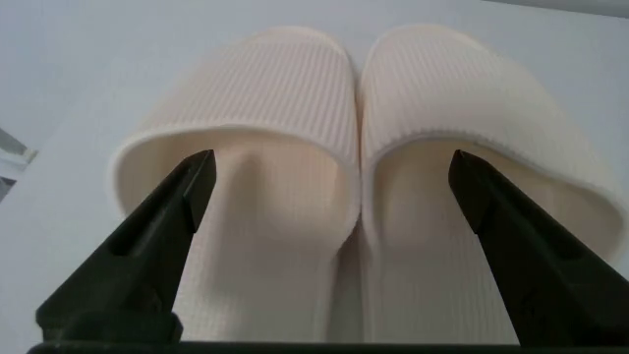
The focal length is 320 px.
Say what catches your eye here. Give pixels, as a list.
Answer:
- cream slippers (294, 147)

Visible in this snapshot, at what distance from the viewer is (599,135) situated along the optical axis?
0.624ft

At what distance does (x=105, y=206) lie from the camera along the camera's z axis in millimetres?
179

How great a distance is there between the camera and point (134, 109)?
0.714 ft

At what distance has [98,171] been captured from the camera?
0.19 m
